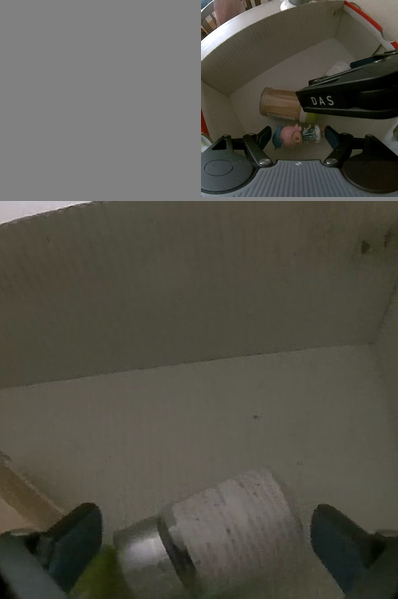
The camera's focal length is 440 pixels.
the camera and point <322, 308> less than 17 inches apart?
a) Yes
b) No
a) Yes
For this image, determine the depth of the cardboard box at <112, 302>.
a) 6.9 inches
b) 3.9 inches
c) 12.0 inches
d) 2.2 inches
a) 6.9 inches
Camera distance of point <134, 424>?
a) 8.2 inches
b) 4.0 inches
a) 8.2 inches
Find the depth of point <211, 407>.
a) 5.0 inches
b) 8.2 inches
b) 8.2 inches
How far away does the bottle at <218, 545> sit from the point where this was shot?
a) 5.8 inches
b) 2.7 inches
a) 5.8 inches
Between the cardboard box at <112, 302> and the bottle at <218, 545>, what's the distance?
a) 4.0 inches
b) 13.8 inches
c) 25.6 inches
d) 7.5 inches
a) 4.0 inches
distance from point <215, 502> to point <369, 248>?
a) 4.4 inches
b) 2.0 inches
a) 4.4 inches
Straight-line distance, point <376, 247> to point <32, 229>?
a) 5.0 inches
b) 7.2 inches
a) 5.0 inches
